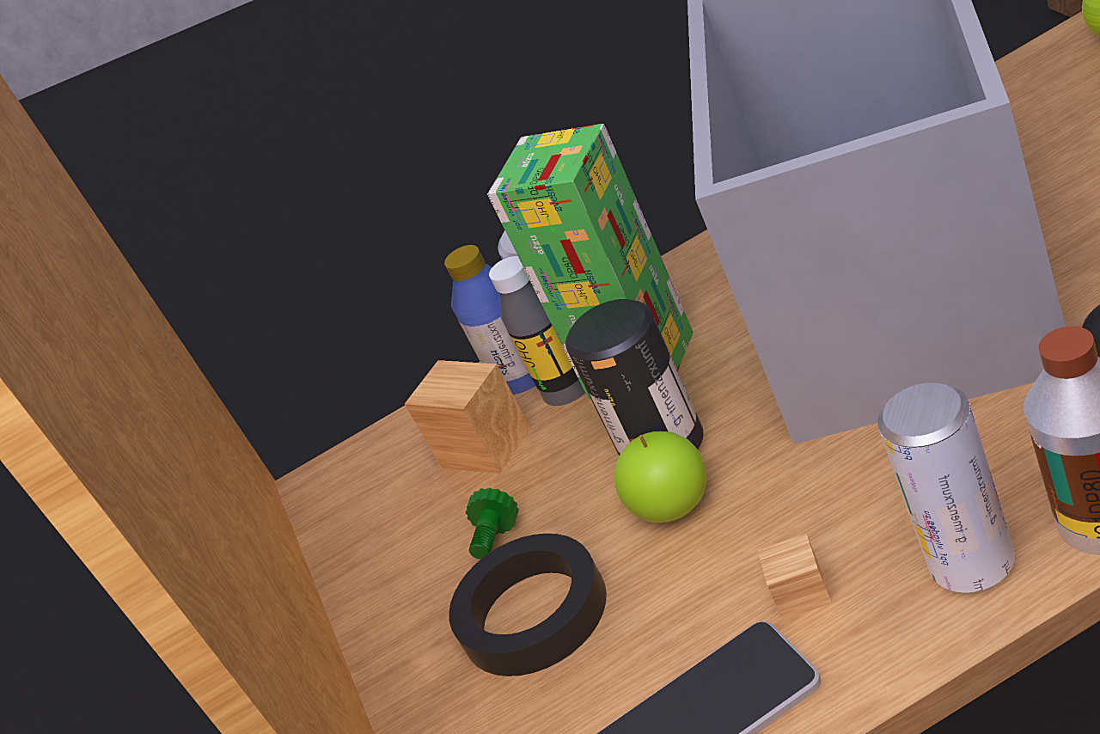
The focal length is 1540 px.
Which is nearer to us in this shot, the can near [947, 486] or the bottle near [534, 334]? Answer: The can
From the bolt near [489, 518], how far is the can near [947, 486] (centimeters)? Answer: About 37.4 cm
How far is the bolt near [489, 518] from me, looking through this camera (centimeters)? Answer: About 113.9 cm
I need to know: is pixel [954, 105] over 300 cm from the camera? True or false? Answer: False
